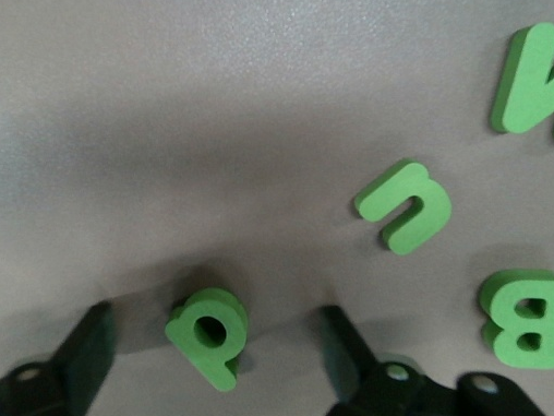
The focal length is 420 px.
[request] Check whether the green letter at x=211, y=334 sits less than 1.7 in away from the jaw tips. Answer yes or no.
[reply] yes
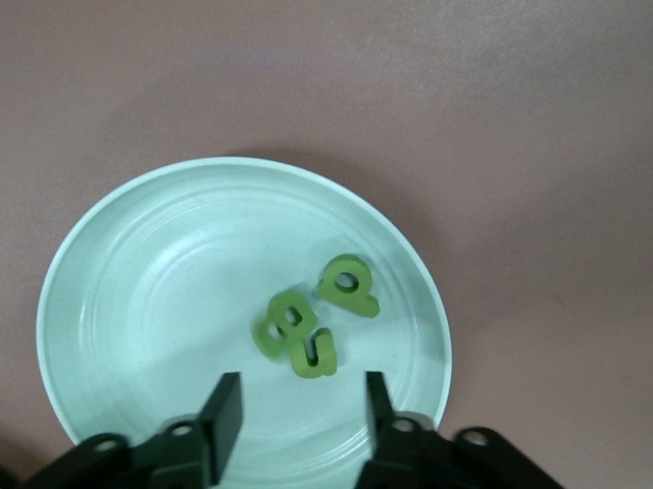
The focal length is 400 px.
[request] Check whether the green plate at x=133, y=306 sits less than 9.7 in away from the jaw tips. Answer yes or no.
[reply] yes
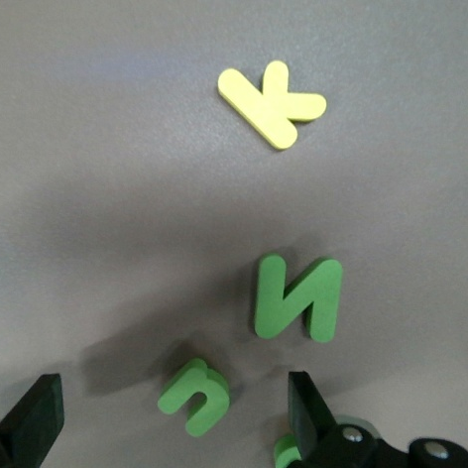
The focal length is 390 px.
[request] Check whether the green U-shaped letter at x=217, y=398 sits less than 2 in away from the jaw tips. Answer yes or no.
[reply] yes
